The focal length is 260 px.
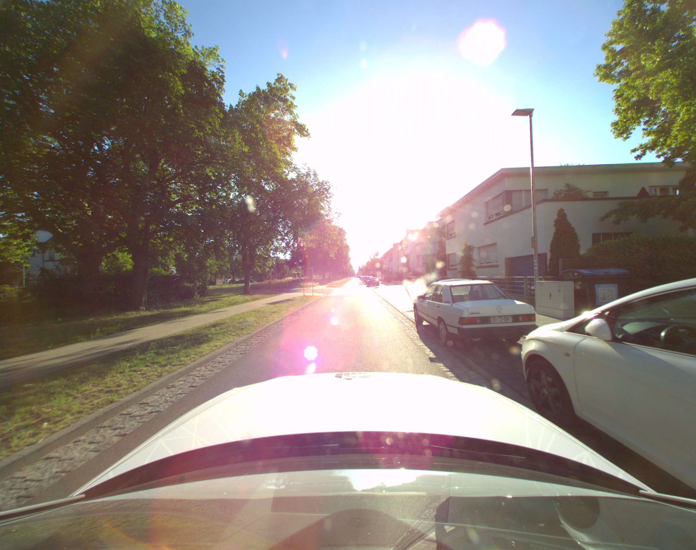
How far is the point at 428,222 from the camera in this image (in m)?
40.5

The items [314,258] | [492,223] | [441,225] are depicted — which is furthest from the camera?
[314,258]

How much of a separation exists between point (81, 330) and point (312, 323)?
606 centimetres

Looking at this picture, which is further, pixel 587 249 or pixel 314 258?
pixel 314 258

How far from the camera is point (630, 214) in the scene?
12.9m

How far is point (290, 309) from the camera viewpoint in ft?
40.0

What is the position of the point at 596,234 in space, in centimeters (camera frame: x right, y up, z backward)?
(1217, 195, -1303)

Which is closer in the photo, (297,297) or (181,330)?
(181,330)

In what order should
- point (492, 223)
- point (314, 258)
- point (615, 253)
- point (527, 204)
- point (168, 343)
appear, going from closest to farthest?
point (168, 343), point (615, 253), point (527, 204), point (492, 223), point (314, 258)

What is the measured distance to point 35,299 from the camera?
9.09 meters

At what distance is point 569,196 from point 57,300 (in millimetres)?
22472

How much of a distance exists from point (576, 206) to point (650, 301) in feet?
48.2

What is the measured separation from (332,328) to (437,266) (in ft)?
62.6

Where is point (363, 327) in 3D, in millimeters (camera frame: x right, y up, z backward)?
(332, -1600, -7784)

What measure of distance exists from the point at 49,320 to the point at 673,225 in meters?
25.8

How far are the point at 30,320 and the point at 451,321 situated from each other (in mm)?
12060

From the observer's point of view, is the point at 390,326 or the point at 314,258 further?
the point at 314,258

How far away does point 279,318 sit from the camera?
9856 millimetres

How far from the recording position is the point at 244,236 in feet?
61.0

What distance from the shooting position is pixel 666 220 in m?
12.9

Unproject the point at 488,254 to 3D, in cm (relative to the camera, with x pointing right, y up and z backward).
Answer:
(983, 138, -1885)

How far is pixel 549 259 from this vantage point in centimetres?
941

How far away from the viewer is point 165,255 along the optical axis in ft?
37.2
